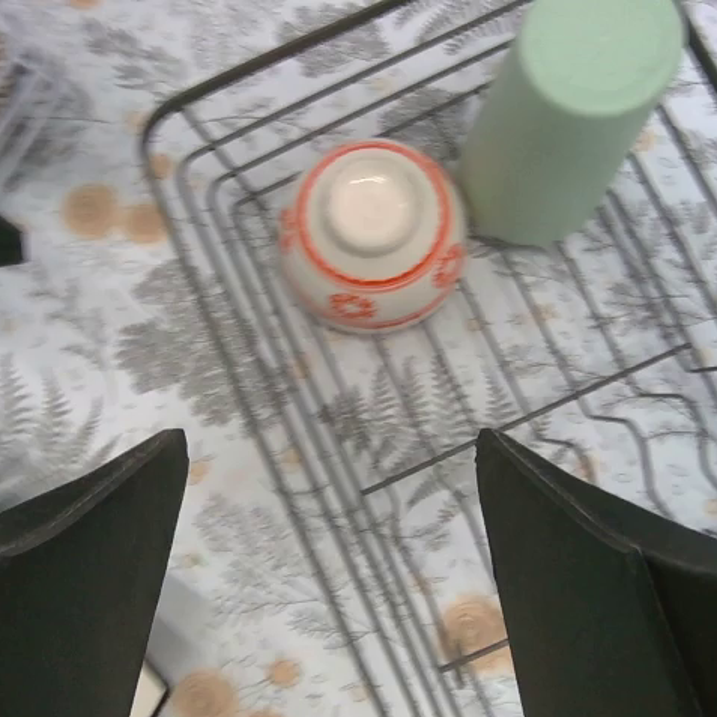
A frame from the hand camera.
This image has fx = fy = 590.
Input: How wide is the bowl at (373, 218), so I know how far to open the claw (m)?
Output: approx. 0.101 m
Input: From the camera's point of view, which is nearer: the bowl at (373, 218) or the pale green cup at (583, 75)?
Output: the pale green cup
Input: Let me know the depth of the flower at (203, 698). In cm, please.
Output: approx. 36.5 cm
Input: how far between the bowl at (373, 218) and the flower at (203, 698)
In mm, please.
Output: approx. 306 mm
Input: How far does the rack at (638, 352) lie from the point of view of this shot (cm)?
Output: approx. 35.8 cm
